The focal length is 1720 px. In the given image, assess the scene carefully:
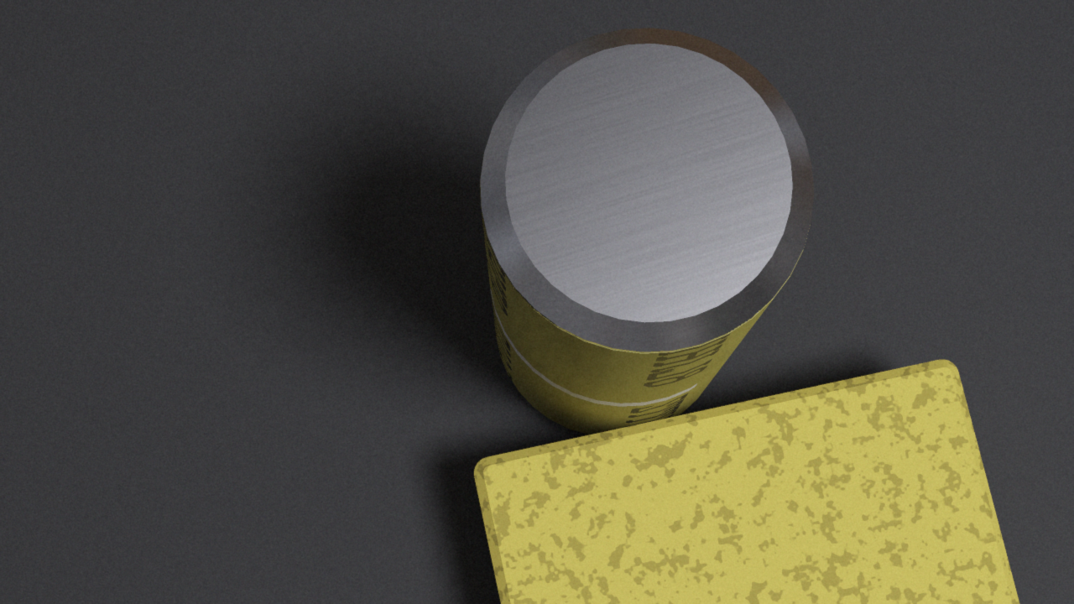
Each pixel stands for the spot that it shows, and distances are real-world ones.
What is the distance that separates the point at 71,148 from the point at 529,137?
0.578 ft

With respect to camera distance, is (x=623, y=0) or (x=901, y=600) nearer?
(x=901, y=600)

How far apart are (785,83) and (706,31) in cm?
2.3

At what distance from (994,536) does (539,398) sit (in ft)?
0.325

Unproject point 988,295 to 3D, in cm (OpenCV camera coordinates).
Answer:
(10.6, -0.1, 40.2)

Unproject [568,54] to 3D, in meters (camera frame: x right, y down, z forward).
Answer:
(0.005, -0.040, 0.275)

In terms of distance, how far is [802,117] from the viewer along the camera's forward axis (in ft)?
1.343

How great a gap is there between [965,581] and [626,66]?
0.146m

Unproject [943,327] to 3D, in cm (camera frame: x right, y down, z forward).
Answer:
(9.5, 0.6, 40.0)

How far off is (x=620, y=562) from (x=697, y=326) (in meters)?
0.102

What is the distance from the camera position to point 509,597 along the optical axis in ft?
1.159

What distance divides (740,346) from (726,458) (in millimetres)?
47

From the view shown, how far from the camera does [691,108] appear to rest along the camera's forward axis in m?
0.270

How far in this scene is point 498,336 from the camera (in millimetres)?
364

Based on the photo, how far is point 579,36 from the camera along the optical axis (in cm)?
41.3

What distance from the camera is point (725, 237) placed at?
0.267 metres

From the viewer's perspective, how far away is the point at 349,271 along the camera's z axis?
0.402 metres

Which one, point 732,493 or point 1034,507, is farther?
point 1034,507

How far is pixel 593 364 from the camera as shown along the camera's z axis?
0.946 ft

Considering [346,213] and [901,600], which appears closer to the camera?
[901,600]

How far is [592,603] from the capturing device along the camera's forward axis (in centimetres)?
35.3
